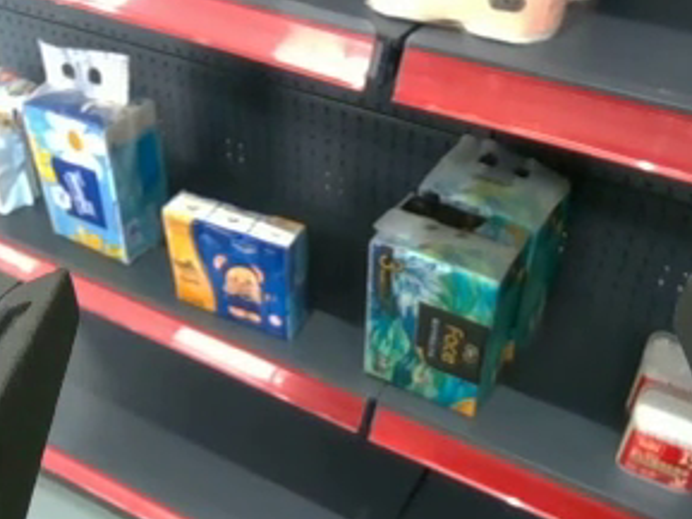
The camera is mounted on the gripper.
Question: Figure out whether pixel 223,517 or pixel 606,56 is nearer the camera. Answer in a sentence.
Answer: Looking at pixel 606,56 and pixel 223,517, what sits nearer the lens is pixel 606,56.

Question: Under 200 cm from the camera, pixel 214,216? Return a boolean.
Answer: true

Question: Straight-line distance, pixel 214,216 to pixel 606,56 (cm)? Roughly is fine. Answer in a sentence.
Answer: A string stretched from pixel 214,216 to pixel 606,56 would measure 42 cm.

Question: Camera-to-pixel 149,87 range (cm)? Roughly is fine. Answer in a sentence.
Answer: The estimated depth of pixel 149,87 from the camera is 107 cm.

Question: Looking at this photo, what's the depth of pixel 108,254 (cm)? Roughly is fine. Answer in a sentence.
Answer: The distance between the lens and pixel 108,254 is 97 cm.

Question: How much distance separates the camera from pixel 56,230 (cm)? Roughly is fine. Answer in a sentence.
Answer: Pixel 56,230 is at a depth of 100 cm.

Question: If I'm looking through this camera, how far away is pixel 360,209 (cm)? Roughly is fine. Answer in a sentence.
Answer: The range from the camera to pixel 360,209 is 101 cm.

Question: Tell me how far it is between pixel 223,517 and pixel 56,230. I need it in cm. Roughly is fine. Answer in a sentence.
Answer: Going straight from pixel 223,517 to pixel 56,230 covers 45 cm.

